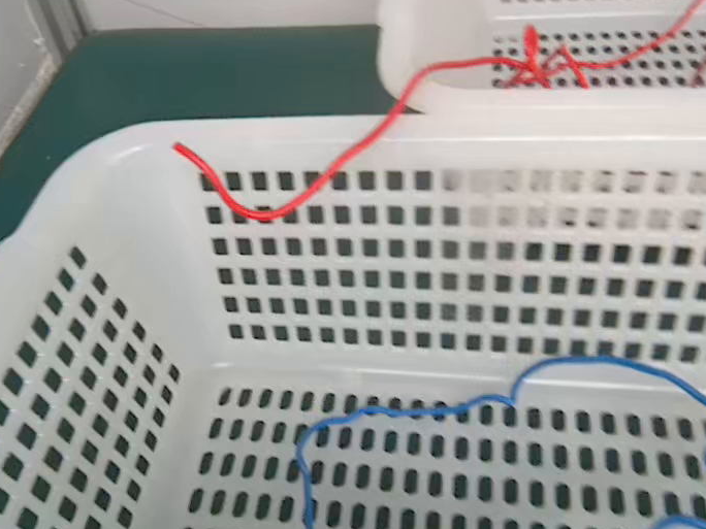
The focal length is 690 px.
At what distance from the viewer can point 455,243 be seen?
273 mm

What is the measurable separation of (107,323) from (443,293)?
0.435ft

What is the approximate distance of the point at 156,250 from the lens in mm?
278

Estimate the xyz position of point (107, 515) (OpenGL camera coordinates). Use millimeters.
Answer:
(-90, -86, -245)

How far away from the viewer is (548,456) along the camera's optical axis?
0.272m

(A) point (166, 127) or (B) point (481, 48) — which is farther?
(B) point (481, 48)

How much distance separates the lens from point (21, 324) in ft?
0.726

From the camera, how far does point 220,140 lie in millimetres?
263

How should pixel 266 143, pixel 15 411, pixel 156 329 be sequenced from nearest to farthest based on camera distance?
pixel 15 411 < pixel 266 143 < pixel 156 329

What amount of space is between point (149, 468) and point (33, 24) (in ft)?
1.318

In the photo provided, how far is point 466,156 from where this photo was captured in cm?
25.1

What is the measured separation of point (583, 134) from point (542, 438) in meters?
0.111

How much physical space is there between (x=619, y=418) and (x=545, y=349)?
38mm

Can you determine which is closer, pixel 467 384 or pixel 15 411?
pixel 15 411

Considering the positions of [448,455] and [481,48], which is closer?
[448,455]

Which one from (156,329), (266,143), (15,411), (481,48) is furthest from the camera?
(481,48)

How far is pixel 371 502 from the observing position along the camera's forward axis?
266mm

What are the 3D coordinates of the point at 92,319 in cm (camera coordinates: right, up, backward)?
(-9.7, -1.9, -25.2)

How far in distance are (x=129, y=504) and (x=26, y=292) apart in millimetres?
86

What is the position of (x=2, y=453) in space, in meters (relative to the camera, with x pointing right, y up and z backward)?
(-0.108, -0.055, -0.207)

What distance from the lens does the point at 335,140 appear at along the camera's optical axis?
256 mm

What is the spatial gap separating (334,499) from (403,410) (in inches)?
1.78

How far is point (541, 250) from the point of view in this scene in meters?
0.269
